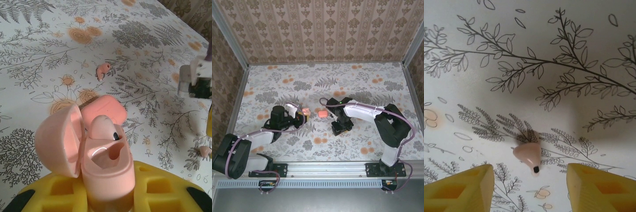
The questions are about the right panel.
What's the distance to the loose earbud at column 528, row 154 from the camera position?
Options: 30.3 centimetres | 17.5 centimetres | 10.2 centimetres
10.2 centimetres
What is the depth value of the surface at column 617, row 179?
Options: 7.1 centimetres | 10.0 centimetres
7.1 centimetres
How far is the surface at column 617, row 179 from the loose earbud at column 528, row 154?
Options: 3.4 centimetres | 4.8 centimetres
4.8 centimetres
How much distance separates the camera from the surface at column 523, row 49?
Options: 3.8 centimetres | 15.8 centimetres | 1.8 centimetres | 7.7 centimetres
7.7 centimetres
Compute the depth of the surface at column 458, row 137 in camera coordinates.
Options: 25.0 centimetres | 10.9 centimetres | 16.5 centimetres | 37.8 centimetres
10.9 centimetres
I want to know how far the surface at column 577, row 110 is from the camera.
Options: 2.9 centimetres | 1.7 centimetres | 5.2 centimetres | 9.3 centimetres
9.3 centimetres
